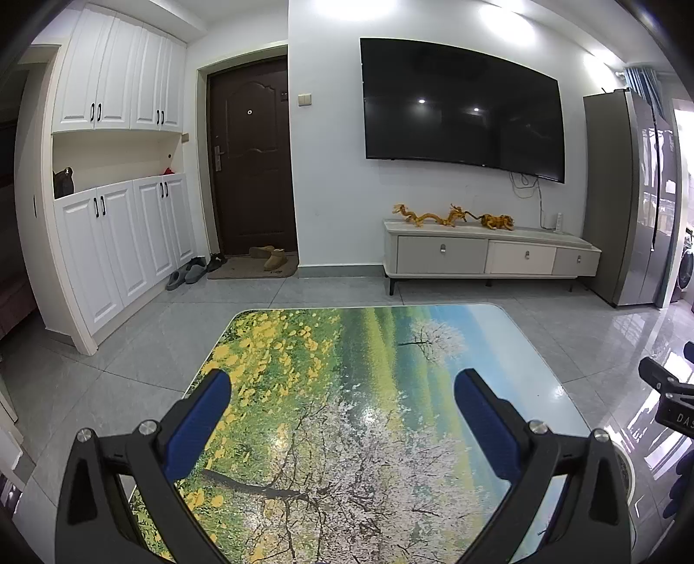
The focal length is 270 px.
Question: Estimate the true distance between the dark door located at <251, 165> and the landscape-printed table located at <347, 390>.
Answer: 7.9 ft

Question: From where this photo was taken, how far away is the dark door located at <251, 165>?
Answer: 7.1 ft

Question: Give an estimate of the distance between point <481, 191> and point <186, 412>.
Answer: 6.4 ft

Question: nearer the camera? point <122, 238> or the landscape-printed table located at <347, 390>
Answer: The landscape-printed table located at <347, 390>

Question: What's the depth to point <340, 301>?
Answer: 5.2 ft

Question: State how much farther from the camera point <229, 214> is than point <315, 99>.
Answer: 3.2 ft

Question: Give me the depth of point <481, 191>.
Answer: 5.2 ft

